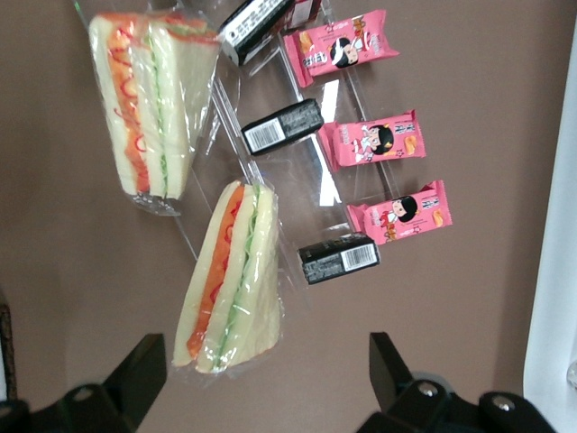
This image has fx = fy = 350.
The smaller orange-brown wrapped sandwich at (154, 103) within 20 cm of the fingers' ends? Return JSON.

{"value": true}

